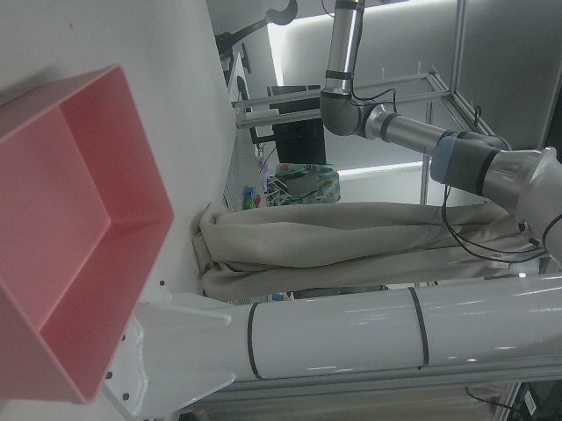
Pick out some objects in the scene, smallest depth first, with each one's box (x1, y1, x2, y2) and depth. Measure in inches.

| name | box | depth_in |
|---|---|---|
| pink plastic box | [0, 67, 173, 403] | 22.6 |
| beige cloth | [193, 203, 528, 301] | 38.4 |

